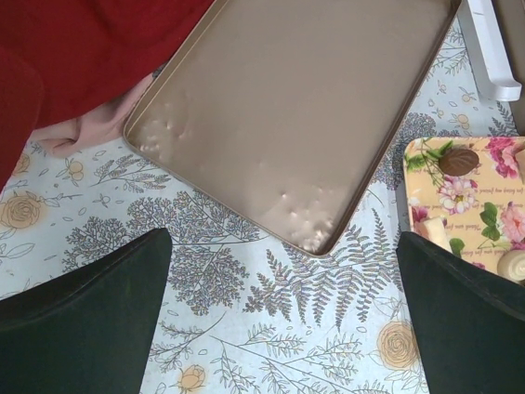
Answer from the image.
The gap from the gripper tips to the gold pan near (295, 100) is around 0.244 meters.
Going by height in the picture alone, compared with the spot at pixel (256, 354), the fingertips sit higher.
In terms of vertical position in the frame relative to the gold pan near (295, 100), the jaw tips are further down.
